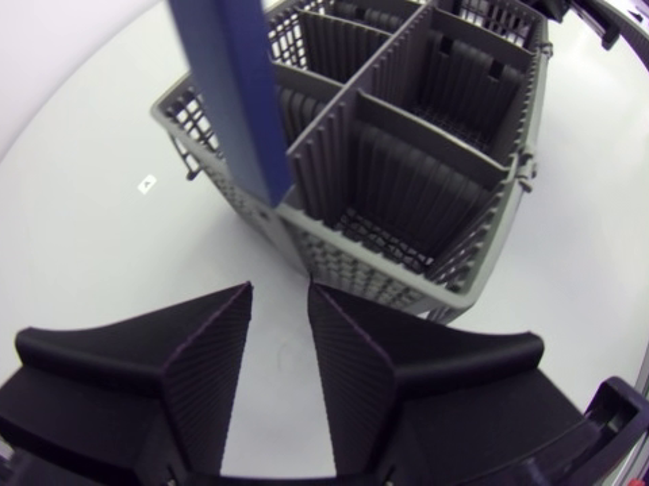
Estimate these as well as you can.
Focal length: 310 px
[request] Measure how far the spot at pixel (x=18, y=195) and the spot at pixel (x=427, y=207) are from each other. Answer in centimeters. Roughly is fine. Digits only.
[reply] 48
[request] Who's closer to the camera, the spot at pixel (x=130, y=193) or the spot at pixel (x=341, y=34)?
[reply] spot at pixel (x=341, y=34)
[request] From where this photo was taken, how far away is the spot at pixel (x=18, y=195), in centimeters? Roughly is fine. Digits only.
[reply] 26
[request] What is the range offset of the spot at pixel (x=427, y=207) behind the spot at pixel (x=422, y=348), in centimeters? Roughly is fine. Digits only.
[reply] 10
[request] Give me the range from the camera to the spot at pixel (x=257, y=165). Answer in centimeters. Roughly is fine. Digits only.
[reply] 7
